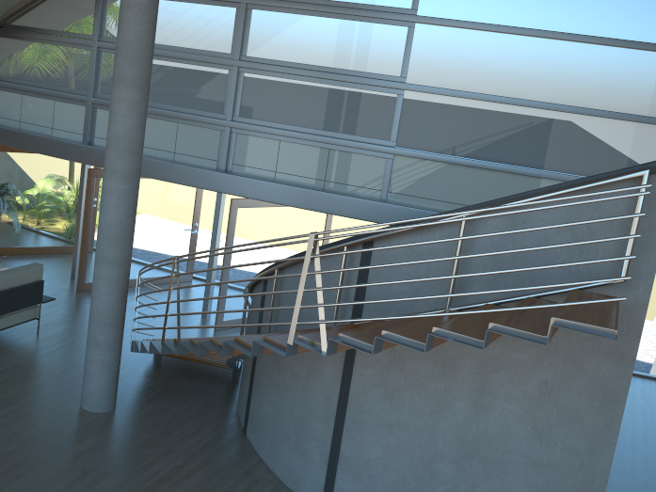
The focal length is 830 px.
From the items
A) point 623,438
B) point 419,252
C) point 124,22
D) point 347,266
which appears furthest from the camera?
point 623,438

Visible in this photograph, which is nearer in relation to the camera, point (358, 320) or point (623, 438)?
point (358, 320)

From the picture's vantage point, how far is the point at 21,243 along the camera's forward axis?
47.9 ft

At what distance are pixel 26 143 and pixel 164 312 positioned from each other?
3.74m

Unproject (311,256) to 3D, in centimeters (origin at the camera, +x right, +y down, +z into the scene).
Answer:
(-12, 7, 565)

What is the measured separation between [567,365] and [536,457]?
75cm

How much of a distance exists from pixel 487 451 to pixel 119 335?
13.7 feet

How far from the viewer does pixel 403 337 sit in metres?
5.41

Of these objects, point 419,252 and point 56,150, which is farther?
point 56,150

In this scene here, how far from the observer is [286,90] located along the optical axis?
1187 centimetres

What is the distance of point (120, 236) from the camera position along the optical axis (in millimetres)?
8478

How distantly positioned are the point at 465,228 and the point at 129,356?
5815mm

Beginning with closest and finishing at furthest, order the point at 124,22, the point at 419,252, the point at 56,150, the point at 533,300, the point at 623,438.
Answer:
1. the point at 533,300
2. the point at 419,252
3. the point at 124,22
4. the point at 623,438
5. the point at 56,150

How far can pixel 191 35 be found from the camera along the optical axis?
482 inches

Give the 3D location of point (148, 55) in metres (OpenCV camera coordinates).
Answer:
(-1.79, -1.89, 8.18)

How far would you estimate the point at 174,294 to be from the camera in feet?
44.8

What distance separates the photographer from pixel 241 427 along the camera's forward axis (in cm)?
906

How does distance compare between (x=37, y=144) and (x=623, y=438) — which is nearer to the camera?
(x=623, y=438)

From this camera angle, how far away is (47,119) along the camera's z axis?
13547mm

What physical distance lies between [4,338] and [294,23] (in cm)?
580

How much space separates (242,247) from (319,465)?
16.9 ft

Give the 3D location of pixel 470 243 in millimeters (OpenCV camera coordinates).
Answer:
(1067, -22, 6376)

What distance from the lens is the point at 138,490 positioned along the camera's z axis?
741 cm
